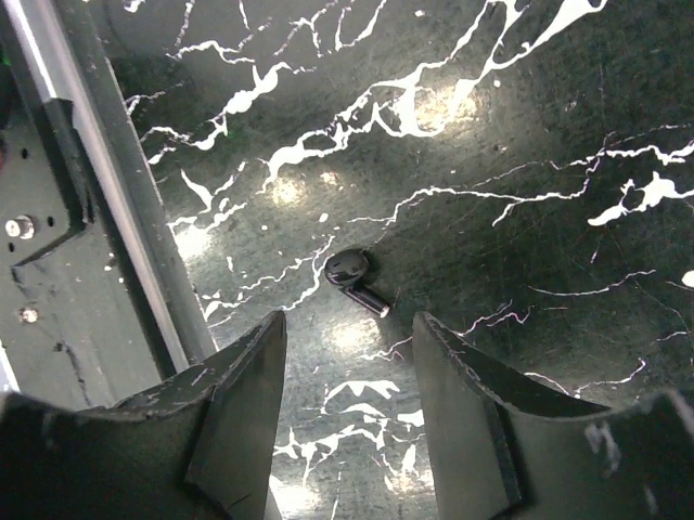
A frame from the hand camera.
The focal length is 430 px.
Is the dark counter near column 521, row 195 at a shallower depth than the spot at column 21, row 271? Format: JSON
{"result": true}
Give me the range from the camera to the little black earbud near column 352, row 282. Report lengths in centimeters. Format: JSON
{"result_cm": 17.2}
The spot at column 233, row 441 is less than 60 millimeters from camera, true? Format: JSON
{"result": false}
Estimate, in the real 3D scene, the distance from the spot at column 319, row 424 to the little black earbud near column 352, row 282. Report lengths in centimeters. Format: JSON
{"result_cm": 7.3}
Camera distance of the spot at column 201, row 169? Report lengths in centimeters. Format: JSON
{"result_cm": 20.1}
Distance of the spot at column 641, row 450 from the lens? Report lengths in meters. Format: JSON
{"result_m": 0.036}
